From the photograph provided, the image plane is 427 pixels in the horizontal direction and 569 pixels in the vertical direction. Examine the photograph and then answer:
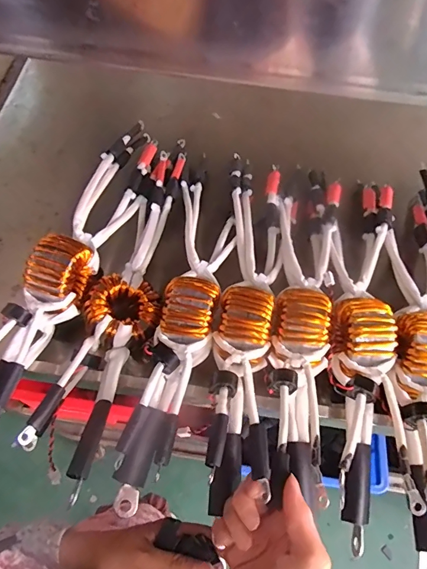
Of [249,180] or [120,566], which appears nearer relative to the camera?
[120,566]

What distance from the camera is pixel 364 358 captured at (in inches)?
14.22

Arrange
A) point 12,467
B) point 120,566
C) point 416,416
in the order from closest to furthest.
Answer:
point 120,566, point 416,416, point 12,467

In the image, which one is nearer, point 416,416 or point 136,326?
point 416,416

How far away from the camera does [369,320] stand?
14.45 inches

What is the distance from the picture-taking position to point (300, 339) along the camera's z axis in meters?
0.364

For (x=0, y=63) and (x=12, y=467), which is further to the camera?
(x=12, y=467)

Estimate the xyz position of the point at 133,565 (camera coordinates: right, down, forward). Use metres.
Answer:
(-0.067, 0.234, 0.302)

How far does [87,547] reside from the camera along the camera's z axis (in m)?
0.312

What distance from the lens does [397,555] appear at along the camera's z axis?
42.45 inches

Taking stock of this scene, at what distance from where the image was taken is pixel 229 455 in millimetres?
339

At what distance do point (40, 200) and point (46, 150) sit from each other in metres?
0.081

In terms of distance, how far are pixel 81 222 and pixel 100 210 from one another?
0.035m

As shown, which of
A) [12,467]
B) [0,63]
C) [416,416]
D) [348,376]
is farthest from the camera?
[12,467]

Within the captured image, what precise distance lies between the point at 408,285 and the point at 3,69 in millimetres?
655

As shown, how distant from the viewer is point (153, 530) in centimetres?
32.5

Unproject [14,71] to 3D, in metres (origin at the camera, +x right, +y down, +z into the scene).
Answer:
(-0.310, -0.325, 0.654)

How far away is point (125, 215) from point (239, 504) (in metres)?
0.339

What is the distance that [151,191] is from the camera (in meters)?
0.501

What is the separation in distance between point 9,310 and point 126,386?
13.7 centimetres

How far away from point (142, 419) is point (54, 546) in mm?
132

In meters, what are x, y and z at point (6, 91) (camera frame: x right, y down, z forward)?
(-0.316, -0.289, 0.638)

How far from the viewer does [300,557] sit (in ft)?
0.812
